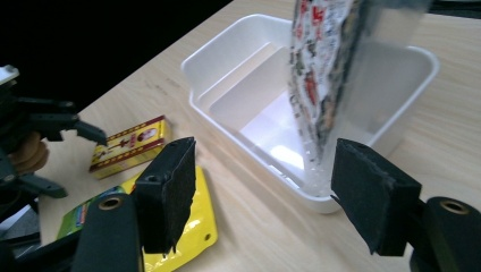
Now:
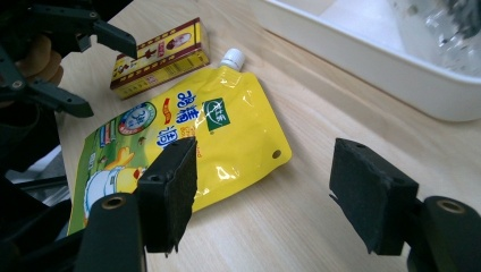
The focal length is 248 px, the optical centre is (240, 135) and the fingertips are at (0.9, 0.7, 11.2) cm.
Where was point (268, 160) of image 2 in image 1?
[201, 242]
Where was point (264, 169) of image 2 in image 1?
[198, 249]
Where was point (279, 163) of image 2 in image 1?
[208, 245]
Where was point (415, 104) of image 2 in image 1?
[299, 201]
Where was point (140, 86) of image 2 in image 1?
[114, 170]
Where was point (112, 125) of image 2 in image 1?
[88, 206]
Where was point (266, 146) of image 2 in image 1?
[201, 229]
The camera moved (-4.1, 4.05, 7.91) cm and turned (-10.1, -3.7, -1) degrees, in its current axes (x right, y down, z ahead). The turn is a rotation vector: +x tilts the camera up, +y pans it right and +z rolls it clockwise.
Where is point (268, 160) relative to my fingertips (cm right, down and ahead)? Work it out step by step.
In image 1: (201, 242)
Lens distortion: small
Corrected for the turn = (201, 242) rotated by (10.1, 3.7, 1) degrees = (218, 192)
Shift in x = 218 - 268 = -50 px
Pixels from centre = 218 - 240 = -22 px
Depth = (focal length * move right - pixels from centre * move ahead) / shift = (248 * (-4.1) - (-22) * 7.91) / (-50) = (-1016.8 - (-174.02)) / (-50) = -842.78 / (-50) = 16.9 cm
Right of the camera = (x - centre x) * depth / focal length = (268 - 240) * 16.9 / 248 = 1.9 cm
Down from the camera = (y - centre y) * depth / focal length = (160 - 135) * 16.9 / 248 = 1.7 cm
From the fingertips = (right, down, depth) - fingertips = (1.9, 1.7, 16.9) - (0.9, 0.7, 11.2) = (1.0, 1.0, 5.7) cm
Would closing now pinch that exact spot? no
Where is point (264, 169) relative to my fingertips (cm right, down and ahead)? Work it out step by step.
In image 1: (198, 249)
Lens distortion: small
Corrected for the turn = (198, 249) rotated by (10.1, 3.7, 1) degrees = (215, 198)
Shift in x = 215 - 264 = -49 px
Pixels from centre = 215 - 240 = -25 px
Depth = (focal length * move right - pixels from centre * move ahead) / shift = (248 * (-4.1) - (-25) * 7.91) / (-49) = (-1016.8 - (-197.75)) / (-49) = -819.05 / (-49) = 16.7 cm
Right of the camera = (x - centre x) * depth / focal length = (264 - 240) * 16.7 / 248 = 1.6 cm
Down from the camera = (y - centre y) * depth / focal length = (169 - 135) * 16.7 / 248 = 2.3 cm
From the fingertips = (right, down, depth) - fingertips = (1.6, 2.3, 16.7) - (0.9, 0.7, 11.2) = (0.7, 1.6, 5.5) cm
Would closing now pinch that exact spot? no
